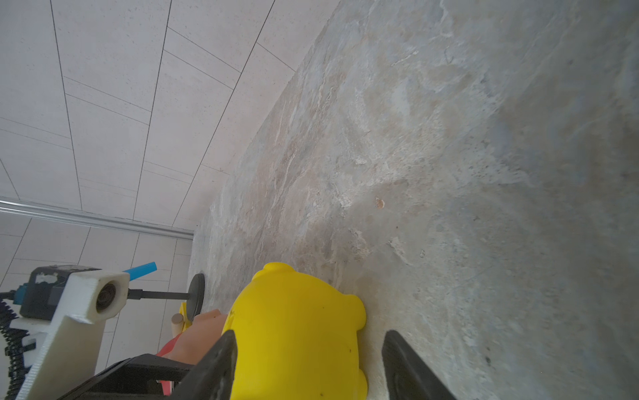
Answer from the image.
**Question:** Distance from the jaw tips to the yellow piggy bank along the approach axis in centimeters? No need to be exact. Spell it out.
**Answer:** five centimetres

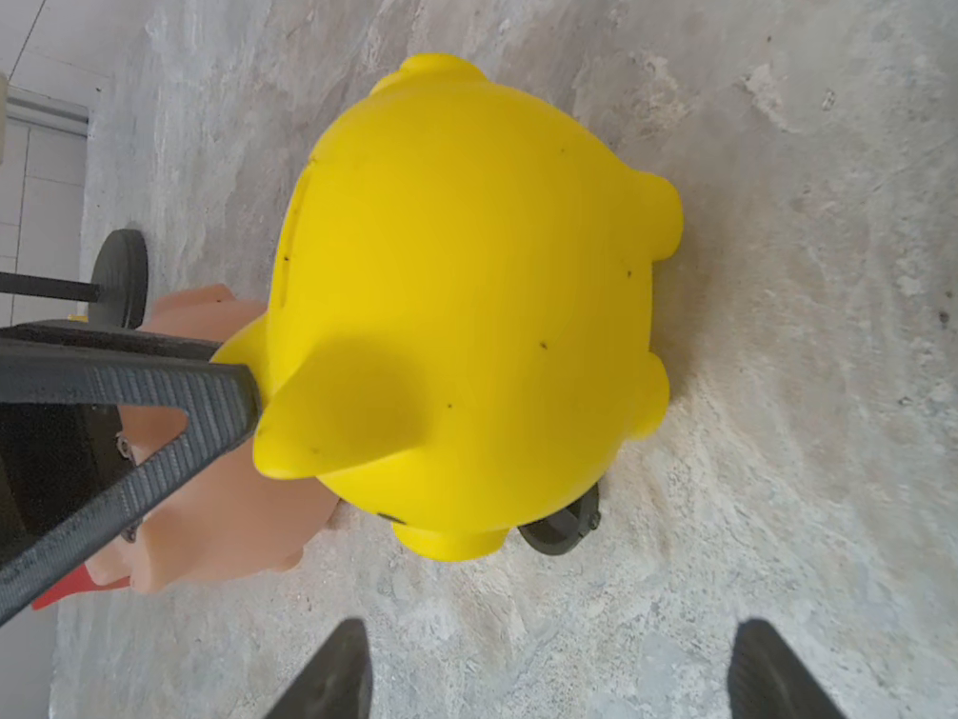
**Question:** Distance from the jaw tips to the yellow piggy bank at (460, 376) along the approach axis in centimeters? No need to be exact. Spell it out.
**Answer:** six centimetres

